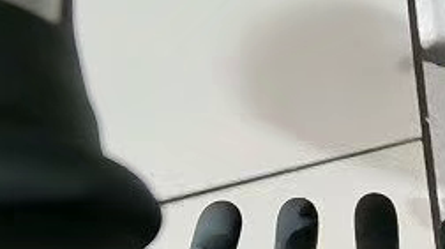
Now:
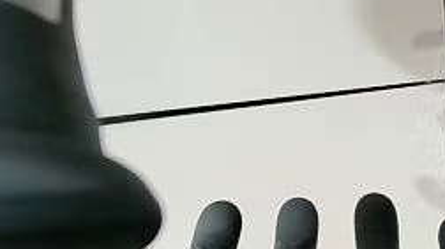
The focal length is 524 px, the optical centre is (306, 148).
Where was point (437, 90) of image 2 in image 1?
[411, 150]
